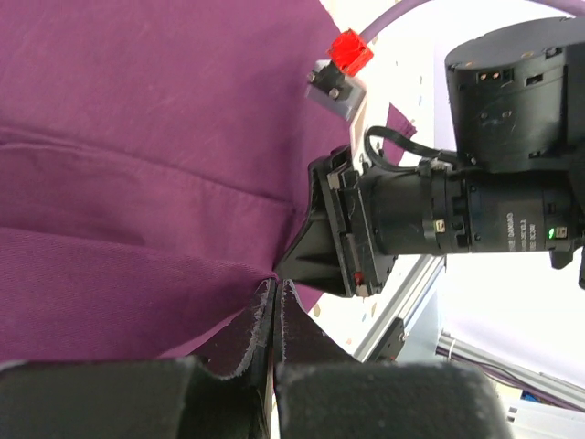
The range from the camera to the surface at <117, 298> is 0.19 m.
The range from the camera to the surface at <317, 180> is 0.24 m.
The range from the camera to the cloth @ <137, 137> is 0.19 m.
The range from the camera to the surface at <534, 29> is 0.16 m.
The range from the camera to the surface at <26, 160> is 0.16 m.
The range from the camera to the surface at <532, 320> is 0.65 m.
